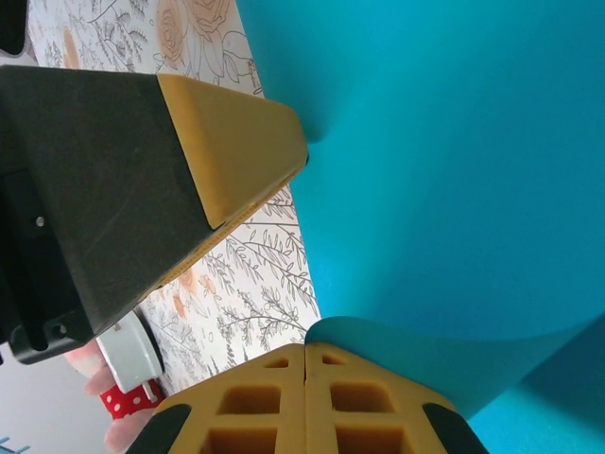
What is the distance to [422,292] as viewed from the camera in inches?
3.68

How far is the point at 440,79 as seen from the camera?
7.5cm

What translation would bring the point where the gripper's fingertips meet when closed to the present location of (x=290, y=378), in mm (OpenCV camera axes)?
(-3, -4, -21)

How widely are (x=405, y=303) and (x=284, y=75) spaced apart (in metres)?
0.074

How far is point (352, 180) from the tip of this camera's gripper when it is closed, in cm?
4.9

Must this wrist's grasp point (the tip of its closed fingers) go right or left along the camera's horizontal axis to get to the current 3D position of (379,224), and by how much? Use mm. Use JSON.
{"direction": "right", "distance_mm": 19}

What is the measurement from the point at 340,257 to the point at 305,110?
0.147ft

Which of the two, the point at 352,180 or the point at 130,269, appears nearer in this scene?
the point at 130,269

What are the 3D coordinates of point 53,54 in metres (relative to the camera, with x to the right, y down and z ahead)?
(-0.265, -0.182, 0.391)

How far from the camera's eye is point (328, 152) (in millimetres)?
106

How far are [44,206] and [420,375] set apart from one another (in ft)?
0.285

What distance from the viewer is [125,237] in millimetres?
78

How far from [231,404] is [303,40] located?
0.091 meters

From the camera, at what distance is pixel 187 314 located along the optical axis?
10.98 inches

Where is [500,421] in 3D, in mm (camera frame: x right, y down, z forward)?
(45, 44, 84)

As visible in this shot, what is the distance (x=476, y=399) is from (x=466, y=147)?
5.4 centimetres

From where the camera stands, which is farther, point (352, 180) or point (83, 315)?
point (352, 180)

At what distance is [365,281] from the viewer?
0.109 metres

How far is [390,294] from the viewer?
102 millimetres

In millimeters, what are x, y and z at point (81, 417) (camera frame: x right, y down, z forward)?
(-372, 321, 618)

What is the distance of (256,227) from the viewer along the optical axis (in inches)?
6.10

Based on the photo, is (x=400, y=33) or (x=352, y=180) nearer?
(x=400, y=33)

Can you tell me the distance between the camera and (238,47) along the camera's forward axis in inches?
5.01

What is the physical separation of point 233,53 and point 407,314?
0.342 feet

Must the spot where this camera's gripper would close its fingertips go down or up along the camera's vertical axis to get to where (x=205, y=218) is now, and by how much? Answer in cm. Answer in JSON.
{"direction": "up", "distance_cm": 3.6}
